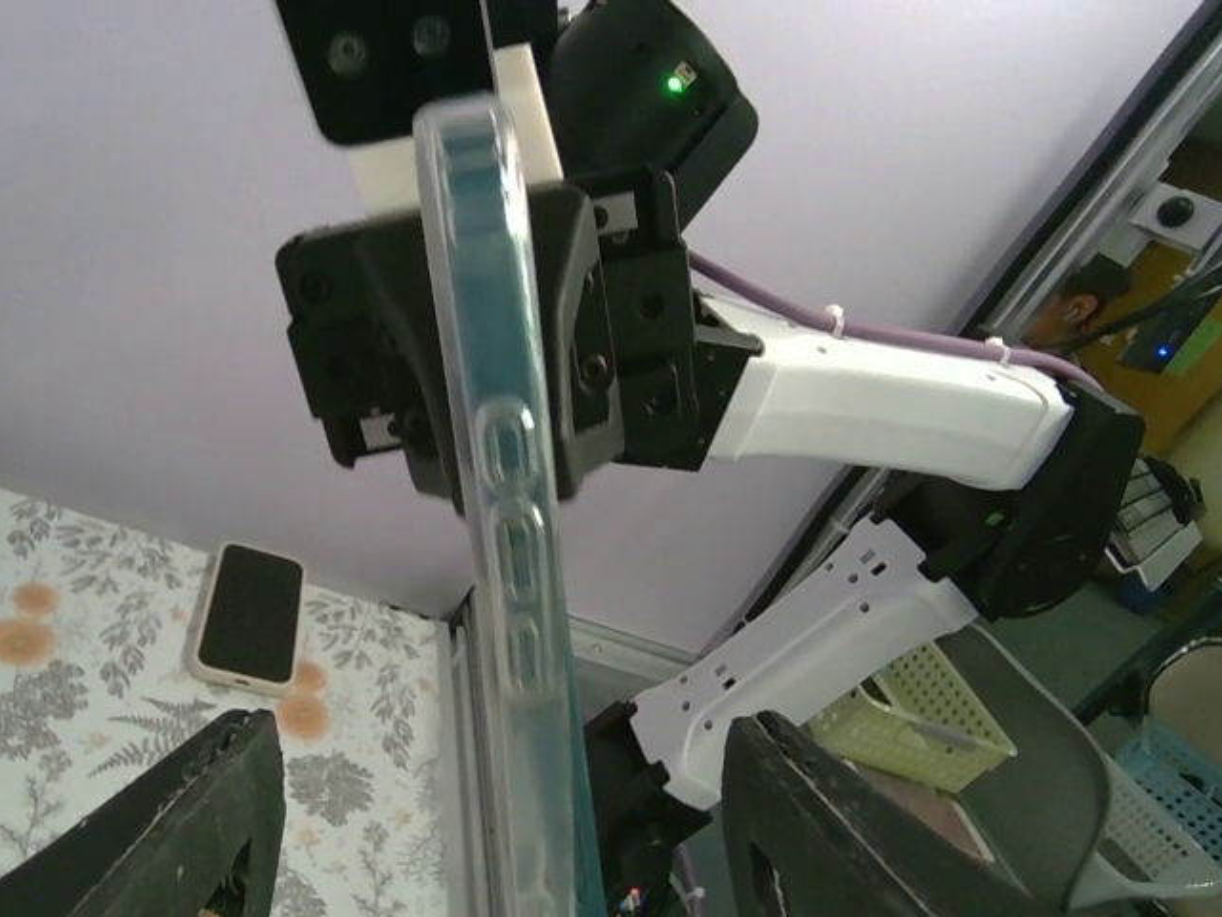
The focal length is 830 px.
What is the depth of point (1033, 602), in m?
0.421
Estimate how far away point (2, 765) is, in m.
0.473
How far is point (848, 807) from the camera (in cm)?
6.7
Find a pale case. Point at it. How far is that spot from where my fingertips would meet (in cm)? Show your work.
Where the fingertips would meet: pixel (506, 755), depth ~ 9.5 cm
Pale case: pixel (251, 616), depth ~ 64.4 cm
Forward = object depth - fingertip depth = 64.4 - 9.5 = 54.9 cm
Right of the fingertips ~ -18.9 cm
Down from the fingertips ~ 9.0 cm
Distance = sqrt(forward**2 + right**2 + down**2) = sqrt(54.9**2 + (-18.9)**2 + 9.0**2) = 58.8 cm
